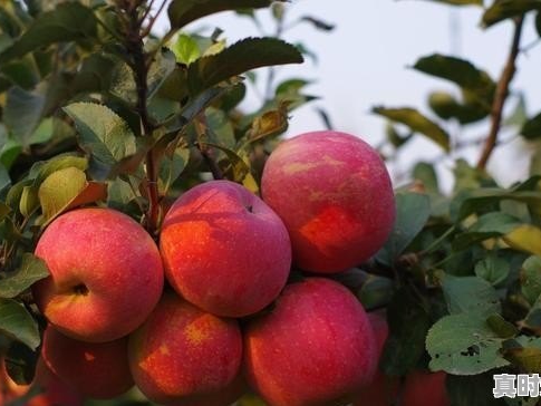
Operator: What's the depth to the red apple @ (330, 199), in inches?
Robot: That's 35.2 inches.
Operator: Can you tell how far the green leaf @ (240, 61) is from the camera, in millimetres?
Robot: Estimated at 854 millimetres.
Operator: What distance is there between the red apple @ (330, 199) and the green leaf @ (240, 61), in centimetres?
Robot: My estimate is 10.3 centimetres.
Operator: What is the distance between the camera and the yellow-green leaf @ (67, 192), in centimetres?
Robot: Its depth is about 87.5 centimetres.
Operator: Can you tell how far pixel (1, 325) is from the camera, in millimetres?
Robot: Approximately 841 millimetres.
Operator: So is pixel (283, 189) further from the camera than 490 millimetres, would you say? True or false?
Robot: True.
